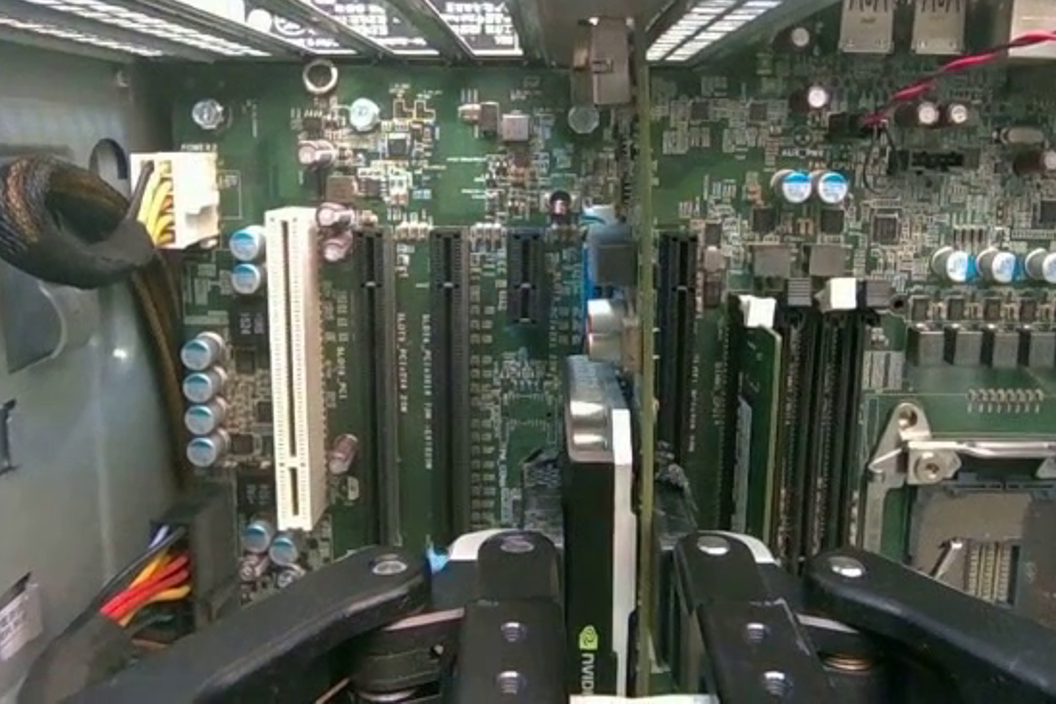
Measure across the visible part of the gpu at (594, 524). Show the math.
True span ≈ 1.2 cm
Opposite edges: (563, 524), (634, 524)
Span in pixels = 634 − 563 = 71 px
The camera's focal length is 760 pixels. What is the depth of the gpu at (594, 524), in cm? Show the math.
Depth = focal length × true span ÷ span in pixels = 760 × 1.2 ÷ 71 = 12.8 cm
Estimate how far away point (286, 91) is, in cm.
20.1
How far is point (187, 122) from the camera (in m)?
0.202
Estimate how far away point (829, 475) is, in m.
0.215
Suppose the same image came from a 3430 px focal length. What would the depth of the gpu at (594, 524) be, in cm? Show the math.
Depth = focal length × true span ÷ span in pixels = 3430 × 1.2 ÷ 71 = 58.0 cm
